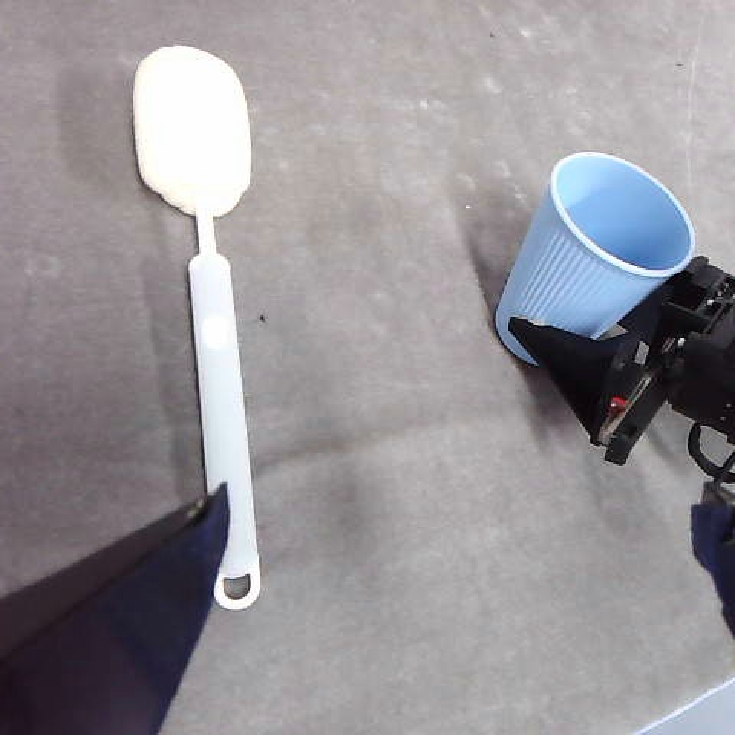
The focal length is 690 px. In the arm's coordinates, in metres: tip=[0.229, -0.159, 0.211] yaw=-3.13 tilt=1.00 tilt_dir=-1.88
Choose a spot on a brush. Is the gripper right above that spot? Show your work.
Brush: pixel (216, 382)
Where the gripper would land: (250, 672)
Offset right in the image ≈ -0.039 m
Offset up in the image ≈ 0.116 m
Image right, in the arm's axes = (cos(yaw), sin(yaw)) = (cos(-3.13), sin(-3.13)) = (-1.000, -0.012)
Image up, in the arm's axes = (-sin(yaw), cos(yaw)) = (0.012, -1.000)
Move = offset right · image right + offset up · image up = -0.039 · (-1.000, -0.012) + 0.116 · (0.012, -1.000) = (0.040, -0.116) m
New position = tip + move = (0.229, -0.159) + (0.040, -0.116) = (0.269, -0.275) m
Length of the move = √(0.040² + (-0.116)²) = 0.123 m
Lined up (within 0.02 m)? 0.123 ≥ 0.02, so no
